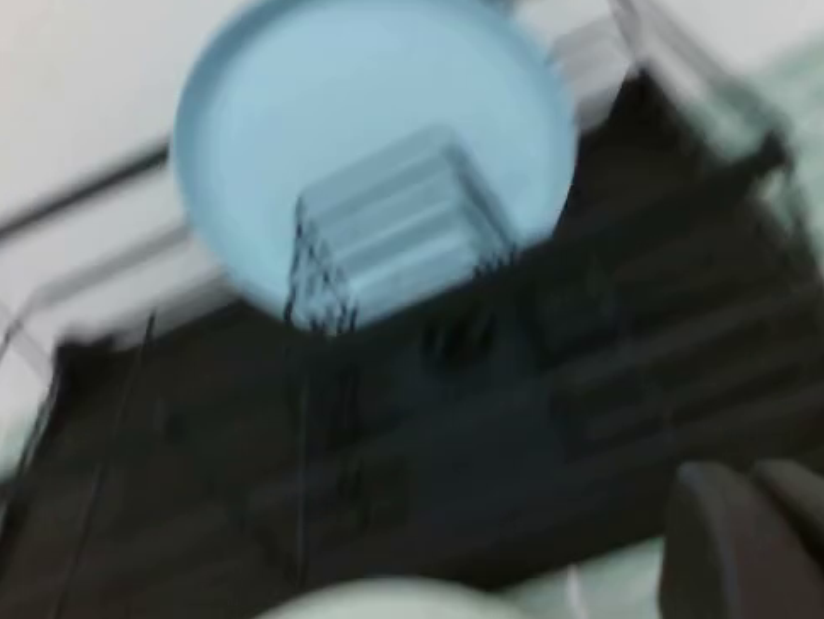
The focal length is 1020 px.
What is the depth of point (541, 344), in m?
0.476
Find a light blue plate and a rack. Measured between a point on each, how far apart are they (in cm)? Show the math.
Light blue plate: at (371, 118), depth ~ 50.7 cm
Rack: at (352, 459), depth ~ 47.0 cm
Offset in the image plane ~ 16.2 cm
Depth offset = 50.7 - 47.0 = 3.7 cm
Distance = sqrt(offset in the image plane**2 + depth offset**2) = sqrt(16.2**2 + 3.7**2) = 16.6 cm
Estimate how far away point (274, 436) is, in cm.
52.4
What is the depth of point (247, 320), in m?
0.646
